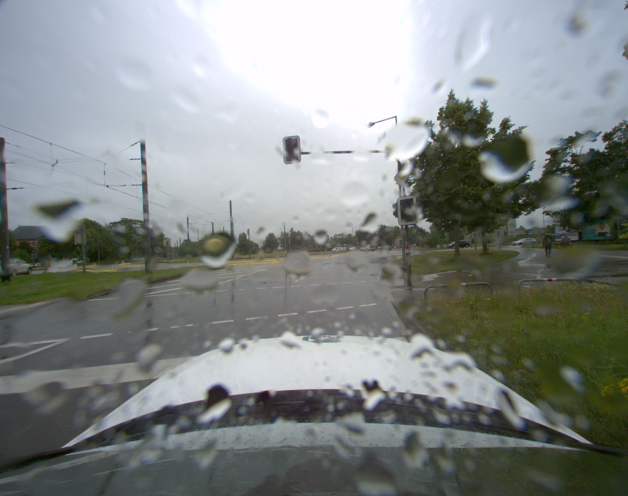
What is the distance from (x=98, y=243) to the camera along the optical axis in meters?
66.1

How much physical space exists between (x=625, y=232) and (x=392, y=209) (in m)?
35.3

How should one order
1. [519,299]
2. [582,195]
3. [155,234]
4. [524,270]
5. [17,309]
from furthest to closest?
[155,234] → [582,195] → [524,270] → [17,309] → [519,299]

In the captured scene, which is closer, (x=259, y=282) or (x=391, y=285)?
(x=391, y=285)

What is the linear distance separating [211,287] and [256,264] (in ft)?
39.9

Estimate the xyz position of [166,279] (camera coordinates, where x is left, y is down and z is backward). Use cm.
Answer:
(748, 161, -1155)

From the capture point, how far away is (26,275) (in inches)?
715

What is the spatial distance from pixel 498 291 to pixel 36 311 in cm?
1178

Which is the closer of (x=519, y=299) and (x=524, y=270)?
(x=519, y=299)

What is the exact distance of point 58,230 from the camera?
2015 inches

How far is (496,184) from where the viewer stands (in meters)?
13.2

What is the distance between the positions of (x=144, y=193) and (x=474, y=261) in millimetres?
22234

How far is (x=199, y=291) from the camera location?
8.52 meters

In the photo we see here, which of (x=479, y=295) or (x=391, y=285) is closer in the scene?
(x=479, y=295)

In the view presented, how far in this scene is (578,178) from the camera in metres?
33.9

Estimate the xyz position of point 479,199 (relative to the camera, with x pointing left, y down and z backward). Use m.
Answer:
(-9.87, -2.85, -14.37)

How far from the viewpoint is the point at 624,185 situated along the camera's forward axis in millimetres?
32886

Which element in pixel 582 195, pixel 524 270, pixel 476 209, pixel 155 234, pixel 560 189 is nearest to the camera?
pixel 524 270

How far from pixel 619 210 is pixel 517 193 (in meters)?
23.1

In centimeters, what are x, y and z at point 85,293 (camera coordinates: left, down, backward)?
(787, 158, -793)

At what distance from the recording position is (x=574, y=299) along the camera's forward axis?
14.6 feet

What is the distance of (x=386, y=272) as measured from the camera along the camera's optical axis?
12198 millimetres

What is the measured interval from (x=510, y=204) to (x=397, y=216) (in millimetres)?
18902
